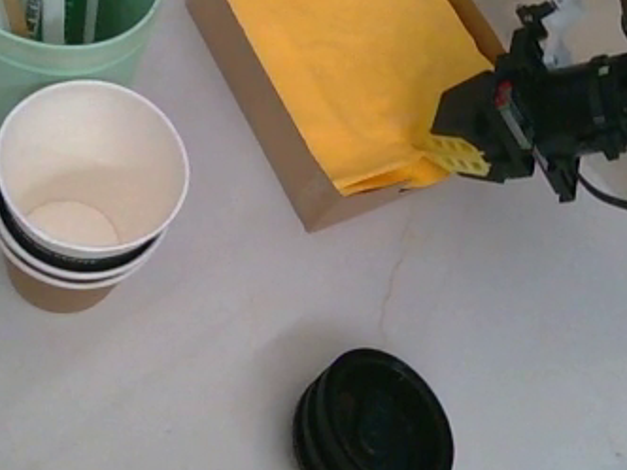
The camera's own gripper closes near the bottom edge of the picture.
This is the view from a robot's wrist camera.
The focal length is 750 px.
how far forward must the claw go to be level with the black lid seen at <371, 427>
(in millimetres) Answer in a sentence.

The approach-axis offset between the TCP and the black lid seen at <371, 427> is 257 mm.

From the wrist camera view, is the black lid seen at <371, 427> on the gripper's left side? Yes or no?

no

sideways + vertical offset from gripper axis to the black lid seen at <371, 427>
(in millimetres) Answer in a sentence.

The sideways and vertical offset from the gripper's axis to the black lid seen at <371, 427> is 56 mm right and 249 mm down.

